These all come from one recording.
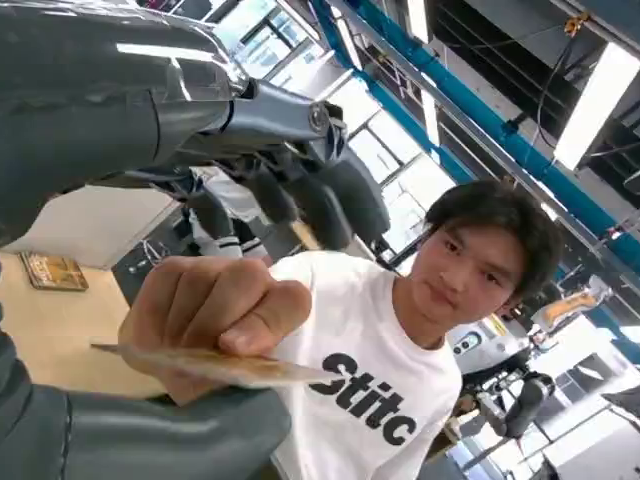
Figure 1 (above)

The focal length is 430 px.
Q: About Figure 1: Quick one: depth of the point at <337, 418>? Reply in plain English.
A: Its depth is about 65.7 centimeters.
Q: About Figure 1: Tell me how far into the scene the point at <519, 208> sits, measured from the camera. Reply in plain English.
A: 61.0 centimeters.
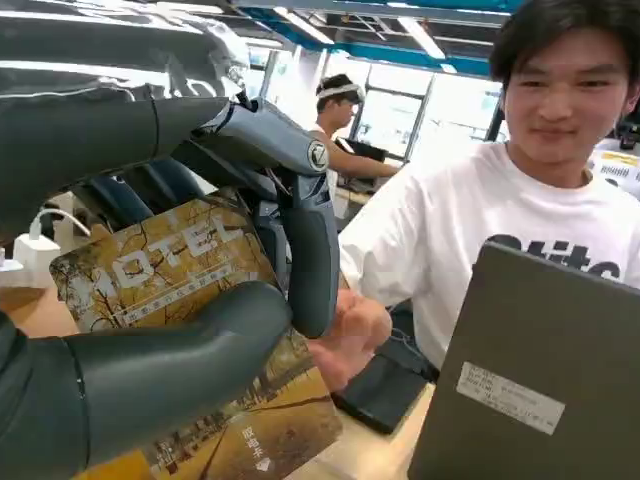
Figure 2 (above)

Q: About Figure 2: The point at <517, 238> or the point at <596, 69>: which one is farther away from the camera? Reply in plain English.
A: Looks like the point at <517, 238>.
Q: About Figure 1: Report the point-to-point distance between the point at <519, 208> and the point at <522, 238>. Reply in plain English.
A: Best guess: 4.2 centimeters.
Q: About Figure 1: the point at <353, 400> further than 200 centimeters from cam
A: no
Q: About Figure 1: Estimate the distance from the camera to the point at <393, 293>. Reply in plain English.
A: Looks like 70.0 centimeters.
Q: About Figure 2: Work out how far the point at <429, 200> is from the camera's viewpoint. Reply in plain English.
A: Its depth is about 64.7 centimeters.
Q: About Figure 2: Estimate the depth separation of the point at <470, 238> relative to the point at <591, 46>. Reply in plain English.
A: 11.1 centimeters farther.
